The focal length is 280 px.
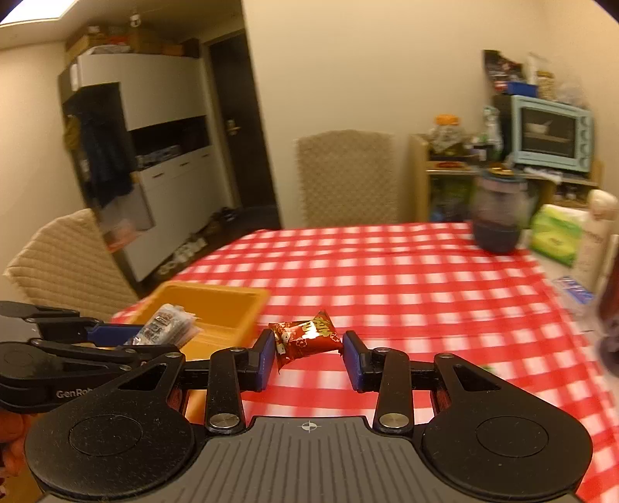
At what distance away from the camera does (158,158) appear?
232.3cm

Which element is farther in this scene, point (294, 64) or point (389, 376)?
point (294, 64)

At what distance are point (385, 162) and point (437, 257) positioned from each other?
29.74 inches

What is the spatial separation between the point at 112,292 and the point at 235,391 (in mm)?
1113

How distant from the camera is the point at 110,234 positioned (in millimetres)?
1972

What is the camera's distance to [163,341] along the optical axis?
198 millimetres

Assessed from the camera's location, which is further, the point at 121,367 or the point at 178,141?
the point at 178,141

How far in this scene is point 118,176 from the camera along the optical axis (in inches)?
72.97

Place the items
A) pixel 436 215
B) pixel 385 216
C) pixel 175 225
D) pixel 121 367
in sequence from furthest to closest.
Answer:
pixel 175 225 > pixel 385 216 > pixel 436 215 > pixel 121 367

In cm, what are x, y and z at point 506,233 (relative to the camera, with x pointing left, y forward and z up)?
(-39.4, 47.7, 6.7)

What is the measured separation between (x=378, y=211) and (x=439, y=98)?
66.2cm

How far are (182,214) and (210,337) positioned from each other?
7.996 feet

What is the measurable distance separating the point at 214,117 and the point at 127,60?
1335 millimetres

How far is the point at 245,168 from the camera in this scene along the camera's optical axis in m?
3.204

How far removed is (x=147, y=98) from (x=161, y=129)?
0.396 m

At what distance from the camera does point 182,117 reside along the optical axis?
2.402 metres

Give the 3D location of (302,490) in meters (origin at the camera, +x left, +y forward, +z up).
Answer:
(0.001, 0.038, -0.038)

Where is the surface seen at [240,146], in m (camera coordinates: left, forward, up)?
(0.793, 3.083, 1.397)

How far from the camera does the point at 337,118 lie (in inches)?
50.87

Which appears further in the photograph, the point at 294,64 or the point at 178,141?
the point at 178,141

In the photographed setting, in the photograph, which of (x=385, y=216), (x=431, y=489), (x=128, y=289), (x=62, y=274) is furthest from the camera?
(x=385, y=216)

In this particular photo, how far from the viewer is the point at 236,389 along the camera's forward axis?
0.070 meters

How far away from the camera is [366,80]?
116.0cm
